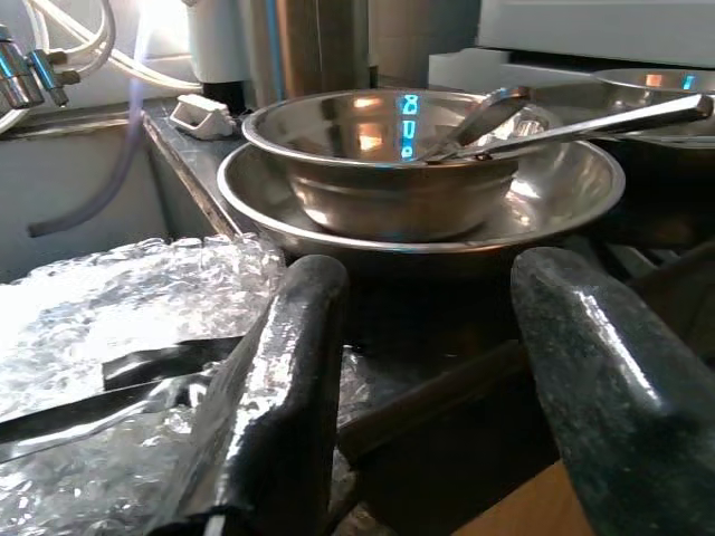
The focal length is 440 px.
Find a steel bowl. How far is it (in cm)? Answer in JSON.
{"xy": [346, 147], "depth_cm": 24.2}
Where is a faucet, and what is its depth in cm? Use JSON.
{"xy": [20, 89], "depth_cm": 30.4}
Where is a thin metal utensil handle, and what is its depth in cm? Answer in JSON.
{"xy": [696, 106], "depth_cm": 7.6}
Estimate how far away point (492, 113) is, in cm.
16.0
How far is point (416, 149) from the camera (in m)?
0.24
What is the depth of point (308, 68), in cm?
36.2
